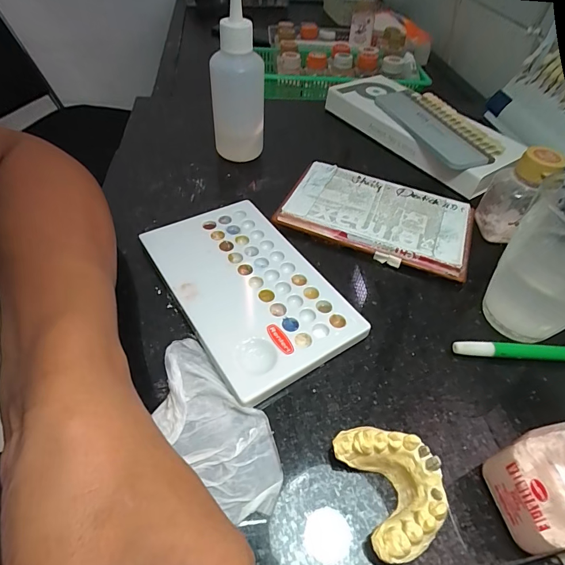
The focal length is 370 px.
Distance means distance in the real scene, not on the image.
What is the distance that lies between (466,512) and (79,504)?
170mm

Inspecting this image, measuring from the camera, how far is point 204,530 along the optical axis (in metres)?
0.124

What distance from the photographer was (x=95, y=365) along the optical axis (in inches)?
5.44

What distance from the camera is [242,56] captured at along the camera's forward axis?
300mm

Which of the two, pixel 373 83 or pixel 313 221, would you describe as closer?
pixel 313 221

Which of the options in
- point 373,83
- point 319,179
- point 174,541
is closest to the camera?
point 174,541

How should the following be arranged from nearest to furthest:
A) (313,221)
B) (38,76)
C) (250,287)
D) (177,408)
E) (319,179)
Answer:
(177,408), (250,287), (313,221), (319,179), (38,76)

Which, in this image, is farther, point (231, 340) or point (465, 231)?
point (465, 231)

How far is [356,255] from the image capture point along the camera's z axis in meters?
0.293

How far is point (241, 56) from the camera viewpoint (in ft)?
0.993

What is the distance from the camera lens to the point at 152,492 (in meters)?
0.120

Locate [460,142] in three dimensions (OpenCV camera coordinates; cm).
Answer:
(17.0, -13.4, 35.8)

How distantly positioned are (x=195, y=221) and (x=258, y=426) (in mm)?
164

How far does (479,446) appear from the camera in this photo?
20.1cm

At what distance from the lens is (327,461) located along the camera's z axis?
19.1 cm

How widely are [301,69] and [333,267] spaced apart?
445 mm

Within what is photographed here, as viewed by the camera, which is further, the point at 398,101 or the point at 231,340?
the point at 398,101

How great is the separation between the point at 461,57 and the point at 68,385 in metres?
0.930

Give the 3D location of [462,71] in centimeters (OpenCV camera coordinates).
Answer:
(37.8, -44.3, 78.8)

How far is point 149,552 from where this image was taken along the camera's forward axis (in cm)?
11.2

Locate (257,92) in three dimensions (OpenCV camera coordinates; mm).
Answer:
(-23, -172, 341)

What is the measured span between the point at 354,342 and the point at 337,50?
520 mm

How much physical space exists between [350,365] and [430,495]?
81 mm
